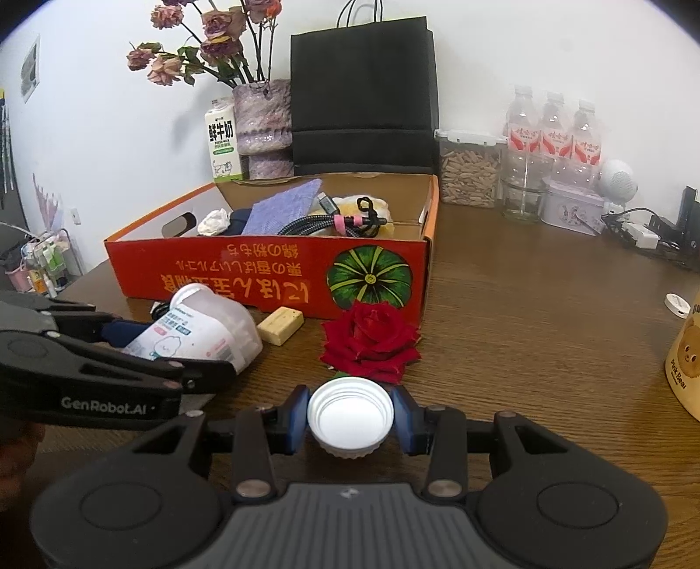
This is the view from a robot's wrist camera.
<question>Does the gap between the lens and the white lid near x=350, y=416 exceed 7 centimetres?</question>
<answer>Yes.</answer>
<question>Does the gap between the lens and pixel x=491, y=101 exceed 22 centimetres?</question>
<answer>Yes.</answer>
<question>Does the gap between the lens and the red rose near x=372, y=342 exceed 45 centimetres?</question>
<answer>No.</answer>
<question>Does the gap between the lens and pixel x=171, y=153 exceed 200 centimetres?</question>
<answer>No.</answer>
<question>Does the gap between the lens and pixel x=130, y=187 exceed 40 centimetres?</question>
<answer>Yes.</answer>
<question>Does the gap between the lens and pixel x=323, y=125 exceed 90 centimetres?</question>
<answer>No.</answer>
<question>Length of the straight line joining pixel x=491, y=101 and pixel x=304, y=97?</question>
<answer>Approximately 34.1 centimetres.</answer>
